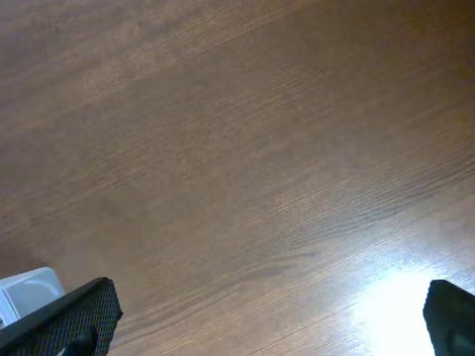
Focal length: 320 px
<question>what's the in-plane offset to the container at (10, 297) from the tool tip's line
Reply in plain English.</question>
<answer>9.0 inches to the left and 5.6 inches down in the gripper frame.</answer>
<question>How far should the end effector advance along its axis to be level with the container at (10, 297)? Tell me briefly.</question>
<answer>Around 5.4 inches to go.</answer>
